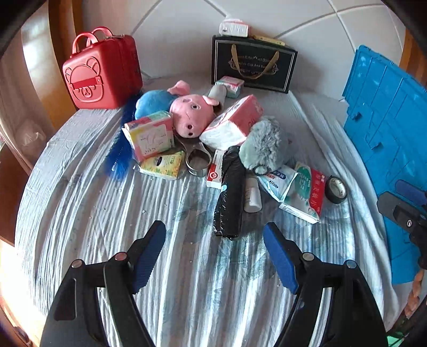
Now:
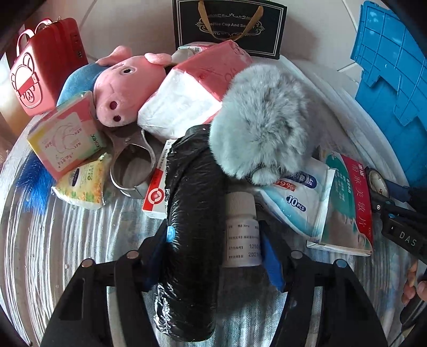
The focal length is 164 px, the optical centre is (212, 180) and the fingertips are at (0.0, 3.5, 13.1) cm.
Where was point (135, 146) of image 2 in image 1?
[197, 150]
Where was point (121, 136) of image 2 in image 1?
[188, 143]
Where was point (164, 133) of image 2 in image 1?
[214, 146]
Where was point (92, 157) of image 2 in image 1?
[168, 152]
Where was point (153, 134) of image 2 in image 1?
[207, 145]
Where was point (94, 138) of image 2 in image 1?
[171, 141]
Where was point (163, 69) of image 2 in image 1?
[214, 108]
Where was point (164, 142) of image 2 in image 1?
[214, 150]
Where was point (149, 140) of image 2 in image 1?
[205, 148]
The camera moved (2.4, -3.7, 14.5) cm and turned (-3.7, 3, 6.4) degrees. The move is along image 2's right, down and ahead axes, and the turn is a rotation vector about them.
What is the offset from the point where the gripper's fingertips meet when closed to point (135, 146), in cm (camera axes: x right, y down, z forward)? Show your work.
In image 1: (197, 150)
Lens distortion: too large to triangulate
Depth by eye ≈ 13.9 cm
Right of the camera ≈ -7.2 cm
Down from the camera ≈ -3.2 cm
From the fingertips = (right, down, depth) − fingertips = (-7.2, -3.2, 13.9) − (0.0, 3.5, 13.1) = (-7.2, -6.7, 0.8) cm
Between the fingers? no
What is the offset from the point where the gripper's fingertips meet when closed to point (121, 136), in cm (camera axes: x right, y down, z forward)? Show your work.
In image 1: (188, 143)
Lens distortion: too large to triangulate
Depth by eye ≈ 14.1 cm
Right of the camera ≈ -9.1 cm
Down from the camera ≈ -4.4 cm
From the fingertips = (right, down, depth) − fingertips = (-9.1, -4.4, 14.1) − (0.0, 3.5, 13.1) = (-9.1, -7.9, 1.0) cm
Between the fingers? no
